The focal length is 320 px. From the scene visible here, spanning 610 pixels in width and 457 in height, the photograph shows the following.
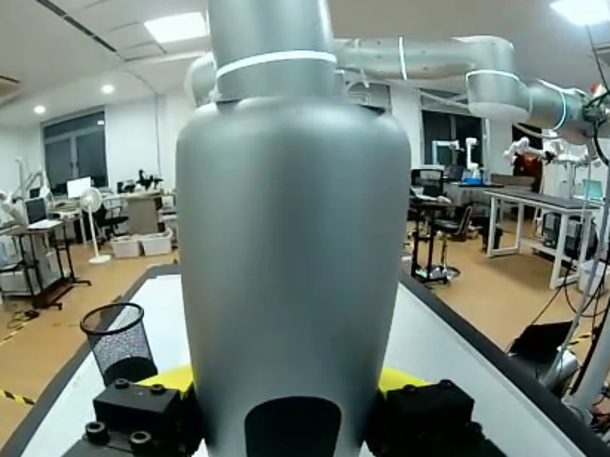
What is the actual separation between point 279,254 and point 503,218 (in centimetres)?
610.0

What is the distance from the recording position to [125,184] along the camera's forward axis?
4.182m

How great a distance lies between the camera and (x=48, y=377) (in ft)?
4.004

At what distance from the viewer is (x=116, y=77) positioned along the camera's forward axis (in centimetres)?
360.2

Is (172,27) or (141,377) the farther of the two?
(172,27)

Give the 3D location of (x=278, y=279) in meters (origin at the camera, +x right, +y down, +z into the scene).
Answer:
(-0.005, 0.010, 0.063)

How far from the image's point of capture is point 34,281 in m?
2.161

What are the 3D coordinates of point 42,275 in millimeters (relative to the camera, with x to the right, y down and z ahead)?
(-2626, 420, 2309)

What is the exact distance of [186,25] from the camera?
102.91 inches

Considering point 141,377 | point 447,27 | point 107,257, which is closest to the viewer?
point 141,377

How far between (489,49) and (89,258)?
466.1 centimetres

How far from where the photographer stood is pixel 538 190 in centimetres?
490.0

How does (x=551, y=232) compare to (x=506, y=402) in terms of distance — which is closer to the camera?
(x=506, y=402)

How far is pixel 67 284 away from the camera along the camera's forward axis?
101.01 inches

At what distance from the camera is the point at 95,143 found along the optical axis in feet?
15.962

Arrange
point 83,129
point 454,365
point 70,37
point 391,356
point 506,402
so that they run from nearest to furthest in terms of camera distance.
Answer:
point 506,402, point 454,365, point 391,356, point 70,37, point 83,129

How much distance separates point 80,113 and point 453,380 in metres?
6.720

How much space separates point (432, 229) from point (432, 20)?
2.336 m

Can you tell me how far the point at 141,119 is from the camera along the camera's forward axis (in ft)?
16.185

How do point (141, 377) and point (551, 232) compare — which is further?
point (551, 232)

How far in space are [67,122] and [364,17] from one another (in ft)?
18.335

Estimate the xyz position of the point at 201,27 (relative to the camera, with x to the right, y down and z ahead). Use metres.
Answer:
(-1.064, -2.177, 2.726)

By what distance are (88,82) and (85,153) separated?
1.932 metres
